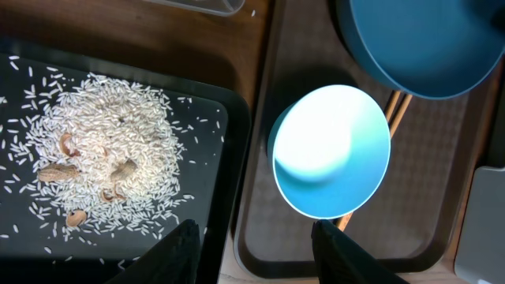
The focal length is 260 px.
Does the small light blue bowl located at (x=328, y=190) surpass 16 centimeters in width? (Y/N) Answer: N
